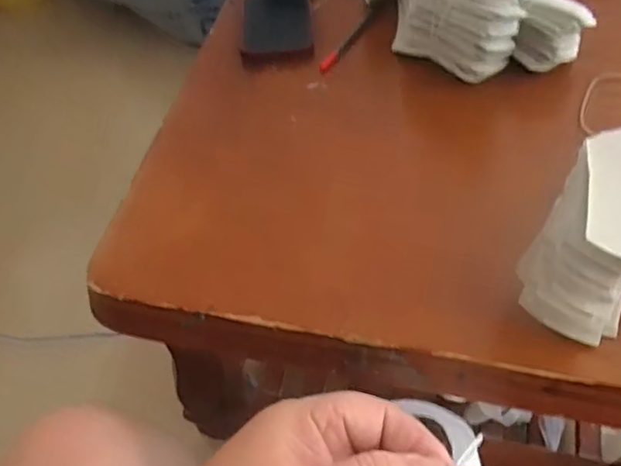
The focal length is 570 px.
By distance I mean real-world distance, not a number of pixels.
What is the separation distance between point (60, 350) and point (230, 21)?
0.631 metres

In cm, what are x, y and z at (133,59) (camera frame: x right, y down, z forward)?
(-44.2, -43.1, 145.4)

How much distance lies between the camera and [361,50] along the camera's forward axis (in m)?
0.622

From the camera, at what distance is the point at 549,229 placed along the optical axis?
0.359 m

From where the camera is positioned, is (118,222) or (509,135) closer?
(118,222)

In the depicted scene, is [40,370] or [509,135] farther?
[40,370]

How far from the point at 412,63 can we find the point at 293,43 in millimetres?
129

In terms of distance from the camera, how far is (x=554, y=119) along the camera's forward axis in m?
0.573

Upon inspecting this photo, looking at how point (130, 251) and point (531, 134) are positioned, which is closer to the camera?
point (130, 251)

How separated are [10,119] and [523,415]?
3.579ft

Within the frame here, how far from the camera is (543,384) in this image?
0.409 metres

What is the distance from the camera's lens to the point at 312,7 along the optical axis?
66.4 centimetres

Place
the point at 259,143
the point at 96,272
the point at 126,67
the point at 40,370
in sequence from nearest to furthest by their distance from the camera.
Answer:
1. the point at 96,272
2. the point at 259,143
3. the point at 40,370
4. the point at 126,67

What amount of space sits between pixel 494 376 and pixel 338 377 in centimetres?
11.8

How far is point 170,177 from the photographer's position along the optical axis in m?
0.512

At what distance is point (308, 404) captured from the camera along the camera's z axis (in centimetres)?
22.3

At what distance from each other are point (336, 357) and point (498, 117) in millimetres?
310

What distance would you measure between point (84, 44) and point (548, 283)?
1380mm

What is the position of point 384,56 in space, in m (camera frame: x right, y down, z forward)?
(0.078, -0.185, 0.615)

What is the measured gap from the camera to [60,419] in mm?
432

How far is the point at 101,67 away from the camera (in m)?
1.416

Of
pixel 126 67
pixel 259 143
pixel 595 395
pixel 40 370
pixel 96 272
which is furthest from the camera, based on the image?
pixel 126 67

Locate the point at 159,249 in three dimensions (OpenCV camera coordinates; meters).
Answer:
(-0.127, 0.014, 0.482)
